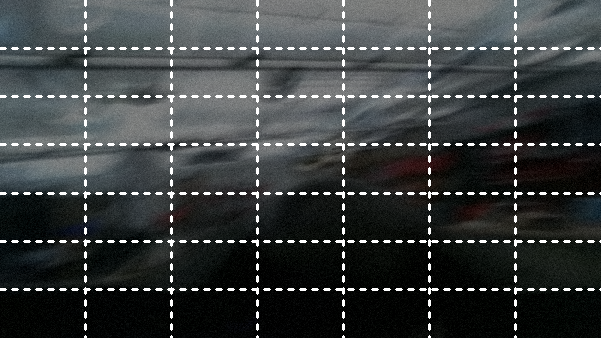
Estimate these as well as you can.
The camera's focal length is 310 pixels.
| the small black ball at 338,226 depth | 0.08 m |
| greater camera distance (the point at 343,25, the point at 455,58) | the point at 455,58 |
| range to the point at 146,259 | 2.52 m |
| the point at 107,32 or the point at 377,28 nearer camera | the point at 107,32 |
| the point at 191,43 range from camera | 2.89 m |
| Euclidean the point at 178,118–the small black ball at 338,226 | 4.80 m |
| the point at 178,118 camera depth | 4.44 m |
